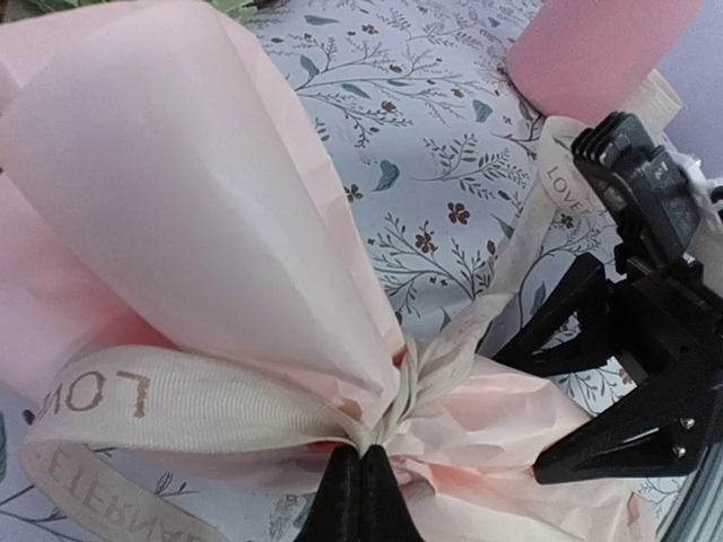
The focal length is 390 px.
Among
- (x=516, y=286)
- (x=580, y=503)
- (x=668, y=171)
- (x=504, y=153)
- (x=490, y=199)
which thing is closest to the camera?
(x=668, y=171)

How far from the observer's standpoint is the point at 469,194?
9.52 inches

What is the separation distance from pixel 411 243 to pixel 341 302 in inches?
5.33

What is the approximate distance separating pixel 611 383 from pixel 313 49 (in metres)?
0.325

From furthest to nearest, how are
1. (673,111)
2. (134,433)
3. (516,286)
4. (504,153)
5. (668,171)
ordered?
1. (673,111)
2. (504,153)
3. (516,286)
4. (668,171)
5. (134,433)

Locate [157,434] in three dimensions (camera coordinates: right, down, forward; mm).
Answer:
(-42, 36, 69)

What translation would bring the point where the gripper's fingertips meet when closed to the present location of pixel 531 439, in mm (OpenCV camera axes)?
(57, 5, 15)

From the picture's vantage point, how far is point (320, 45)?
27.0cm

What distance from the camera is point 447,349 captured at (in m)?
0.122

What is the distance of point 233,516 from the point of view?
12.8cm

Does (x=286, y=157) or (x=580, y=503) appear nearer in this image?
(x=286, y=157)

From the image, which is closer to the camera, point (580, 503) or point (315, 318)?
point (315, 318)

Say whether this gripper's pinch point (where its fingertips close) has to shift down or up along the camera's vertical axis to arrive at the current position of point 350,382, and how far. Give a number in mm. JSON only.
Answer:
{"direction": "up", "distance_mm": 25}

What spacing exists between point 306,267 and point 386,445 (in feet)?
0.193

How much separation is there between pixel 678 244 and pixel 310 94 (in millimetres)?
227

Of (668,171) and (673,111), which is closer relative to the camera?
(668,171)

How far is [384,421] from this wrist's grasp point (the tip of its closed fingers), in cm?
1.3

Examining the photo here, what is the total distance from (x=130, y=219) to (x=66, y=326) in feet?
0.188

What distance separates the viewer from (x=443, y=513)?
10.7 cm

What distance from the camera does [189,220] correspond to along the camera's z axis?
0.062 metres

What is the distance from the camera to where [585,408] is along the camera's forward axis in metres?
0.198

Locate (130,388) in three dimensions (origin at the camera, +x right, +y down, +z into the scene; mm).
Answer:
(-50, 27, 72)

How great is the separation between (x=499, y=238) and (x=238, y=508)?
20.8cm

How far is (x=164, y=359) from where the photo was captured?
77mm

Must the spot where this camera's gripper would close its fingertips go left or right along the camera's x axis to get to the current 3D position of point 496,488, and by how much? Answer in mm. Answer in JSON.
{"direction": "right", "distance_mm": 50}

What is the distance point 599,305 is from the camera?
0.175 m

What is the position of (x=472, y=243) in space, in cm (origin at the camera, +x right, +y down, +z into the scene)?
(6.9, -1.4, 22.5)
